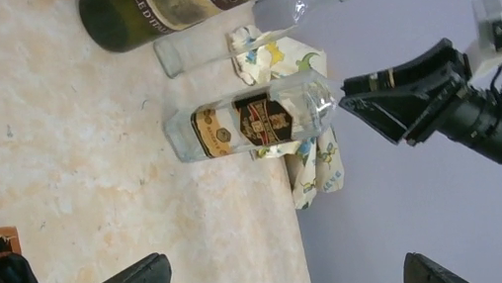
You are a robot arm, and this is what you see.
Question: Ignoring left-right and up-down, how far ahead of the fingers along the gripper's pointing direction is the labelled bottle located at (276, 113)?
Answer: About 31.0 centimeters

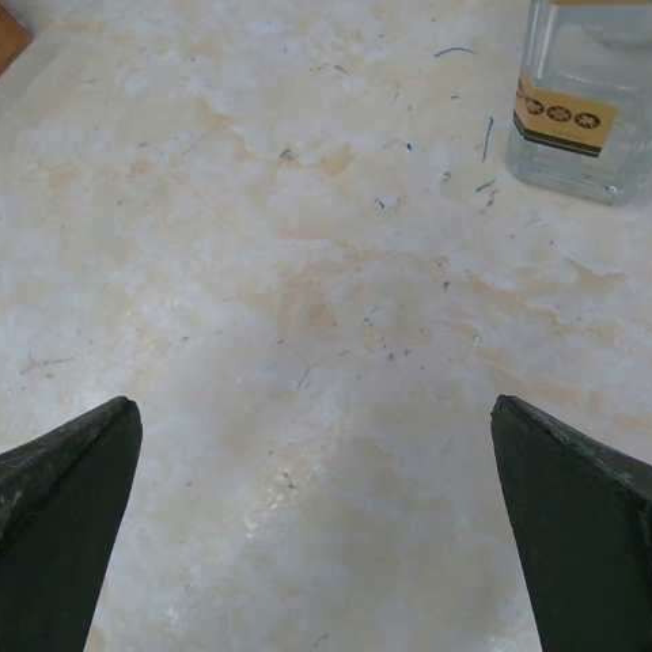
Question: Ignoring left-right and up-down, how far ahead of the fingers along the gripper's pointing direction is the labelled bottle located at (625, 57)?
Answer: About 10.4 centimeters

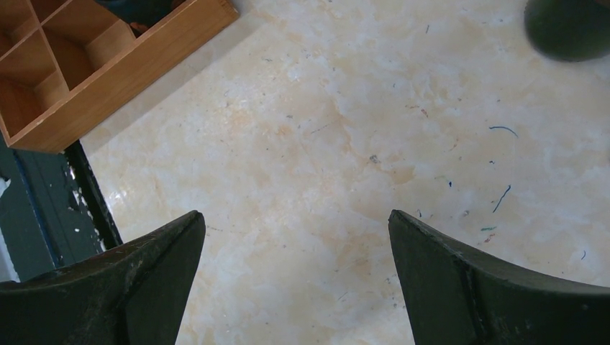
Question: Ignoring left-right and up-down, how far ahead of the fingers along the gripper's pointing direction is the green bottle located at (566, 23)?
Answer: About 12.4 centimeters

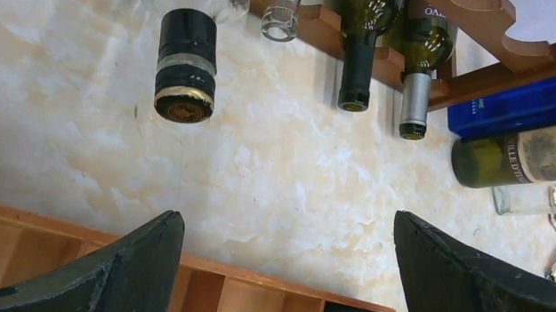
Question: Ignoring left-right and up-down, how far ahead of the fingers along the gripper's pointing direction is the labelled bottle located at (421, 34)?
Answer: About 29.6 centimeters

